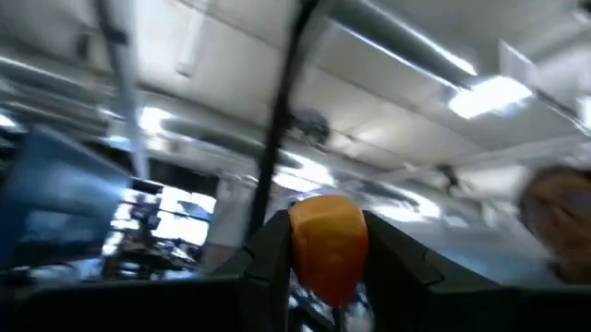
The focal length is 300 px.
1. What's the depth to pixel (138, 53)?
8.8 ft
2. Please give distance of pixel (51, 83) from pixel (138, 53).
4.2 ft
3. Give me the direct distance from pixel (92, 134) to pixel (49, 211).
11.1 ft
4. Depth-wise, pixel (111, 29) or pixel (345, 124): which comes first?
pixel (111, 29)
